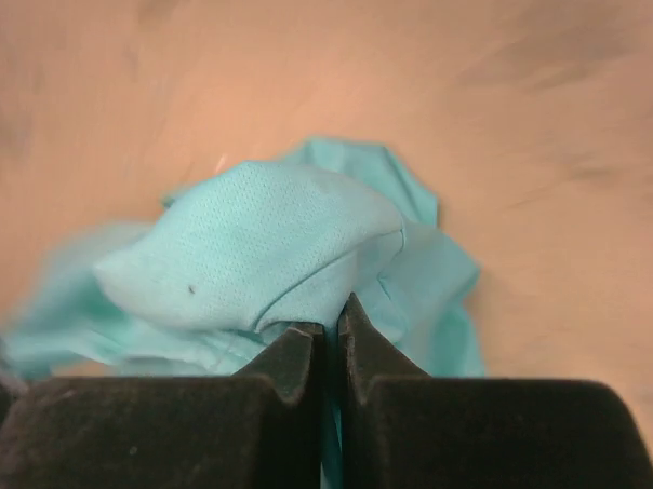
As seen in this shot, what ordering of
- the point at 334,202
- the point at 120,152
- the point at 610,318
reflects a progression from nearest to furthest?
the point at 334,202
the point at 610,318
the point at 120,152

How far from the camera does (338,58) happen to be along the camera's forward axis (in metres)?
0.314

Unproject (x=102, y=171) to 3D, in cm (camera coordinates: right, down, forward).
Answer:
(-18.3, -6.0, 34.9)

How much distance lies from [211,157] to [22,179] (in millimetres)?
176

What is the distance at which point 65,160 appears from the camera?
35.8 cm

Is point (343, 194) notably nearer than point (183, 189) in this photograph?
Yes

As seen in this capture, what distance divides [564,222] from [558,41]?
123 mm

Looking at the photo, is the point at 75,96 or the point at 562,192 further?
the point at 75,96

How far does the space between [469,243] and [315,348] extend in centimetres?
21.7

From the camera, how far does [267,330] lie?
12.4 cm

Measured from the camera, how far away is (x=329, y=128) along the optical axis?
311 mm

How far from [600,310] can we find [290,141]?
0.240m

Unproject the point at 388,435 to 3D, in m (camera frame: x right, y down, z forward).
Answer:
(0.005, 0.014, 0.031)

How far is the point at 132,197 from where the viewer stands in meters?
0.342

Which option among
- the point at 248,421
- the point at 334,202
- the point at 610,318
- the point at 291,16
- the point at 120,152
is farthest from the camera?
the point at 120,152

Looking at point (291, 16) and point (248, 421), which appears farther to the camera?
point (291, 16)

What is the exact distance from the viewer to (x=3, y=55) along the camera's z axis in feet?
1.243

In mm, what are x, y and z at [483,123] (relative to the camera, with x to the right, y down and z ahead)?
(108, -83, 289)

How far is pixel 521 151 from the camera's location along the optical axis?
0.927 feet

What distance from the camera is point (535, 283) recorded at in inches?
10.82

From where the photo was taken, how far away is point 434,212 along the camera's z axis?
28.5 centimetres

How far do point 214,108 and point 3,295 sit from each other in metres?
0.241

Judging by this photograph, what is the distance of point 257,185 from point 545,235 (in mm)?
223
